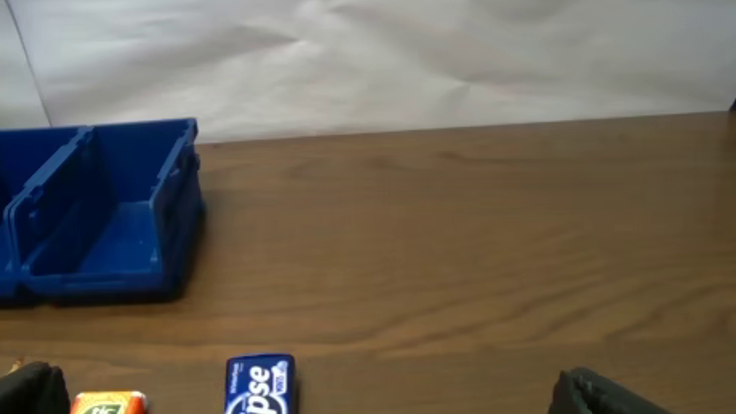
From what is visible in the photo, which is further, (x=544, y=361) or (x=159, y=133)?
(x=159, y=133)

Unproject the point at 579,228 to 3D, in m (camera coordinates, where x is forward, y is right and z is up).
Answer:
(0.449, 0.172, -0.018)

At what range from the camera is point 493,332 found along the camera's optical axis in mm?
343

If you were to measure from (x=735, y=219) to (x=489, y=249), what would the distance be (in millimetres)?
210

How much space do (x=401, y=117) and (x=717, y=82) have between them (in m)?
0.373

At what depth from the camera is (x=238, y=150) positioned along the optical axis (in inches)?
23.05

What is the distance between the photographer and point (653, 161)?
0.559 metres

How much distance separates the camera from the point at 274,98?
23.03 inches

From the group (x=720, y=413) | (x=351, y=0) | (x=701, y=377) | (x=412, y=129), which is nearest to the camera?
(x=720, y=413)

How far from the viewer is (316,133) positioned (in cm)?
61.5

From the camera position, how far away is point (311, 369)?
1.031 feet

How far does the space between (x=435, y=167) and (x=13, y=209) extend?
0.378 metres

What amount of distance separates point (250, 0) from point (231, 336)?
353mm

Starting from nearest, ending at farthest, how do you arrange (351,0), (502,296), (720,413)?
(720,413)
(502,296)
(351,0)

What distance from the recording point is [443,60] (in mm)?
592

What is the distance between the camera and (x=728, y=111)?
674 millimetres

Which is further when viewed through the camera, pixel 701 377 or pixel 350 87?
pixel 350 87

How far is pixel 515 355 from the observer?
12.88 inches

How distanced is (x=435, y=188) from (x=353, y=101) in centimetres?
15.9

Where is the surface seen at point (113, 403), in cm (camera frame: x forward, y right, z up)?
(26.9, -13.7, -10.6)

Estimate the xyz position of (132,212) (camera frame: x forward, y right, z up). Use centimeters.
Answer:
(46.6, -21.8, -0.5)

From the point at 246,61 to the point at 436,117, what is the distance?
22.8 centimetres

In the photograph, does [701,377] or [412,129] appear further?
[412,129]
